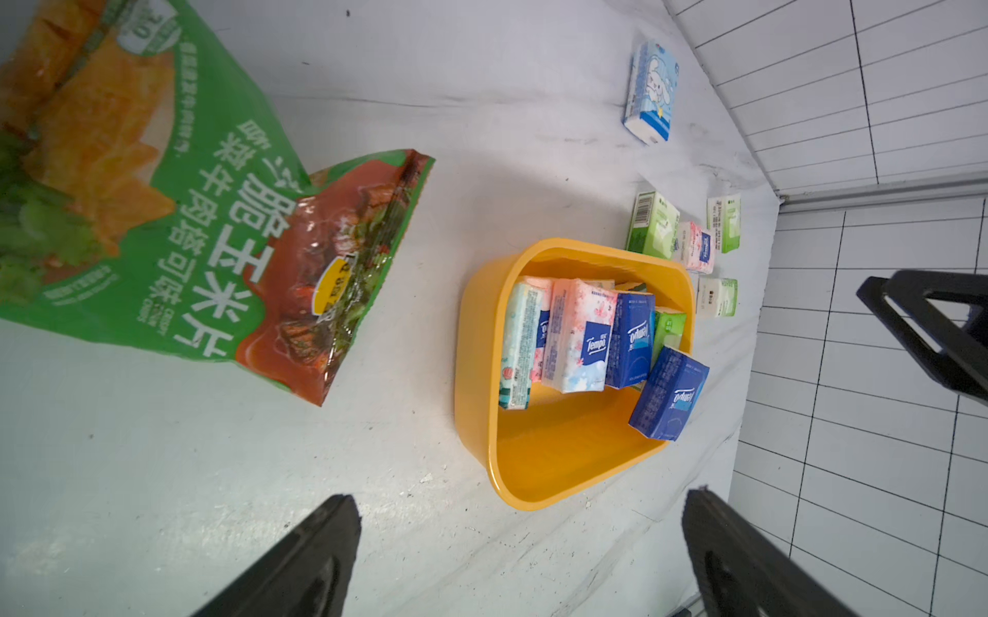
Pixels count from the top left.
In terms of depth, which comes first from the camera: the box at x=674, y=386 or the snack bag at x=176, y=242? the snack bag
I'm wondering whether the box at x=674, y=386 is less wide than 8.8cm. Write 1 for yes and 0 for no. 1
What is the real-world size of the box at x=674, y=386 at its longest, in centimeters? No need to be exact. 7cm
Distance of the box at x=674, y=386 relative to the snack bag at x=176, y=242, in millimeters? 314mm
